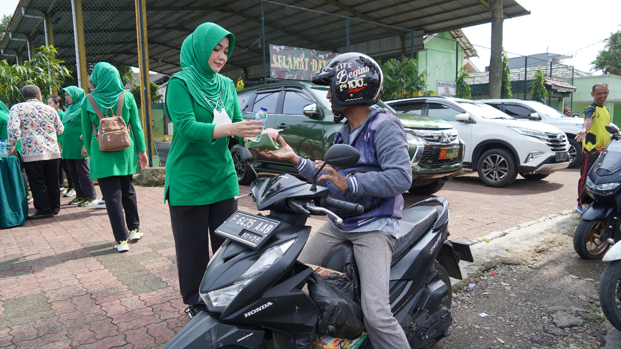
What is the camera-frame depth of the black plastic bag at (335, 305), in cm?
188.3
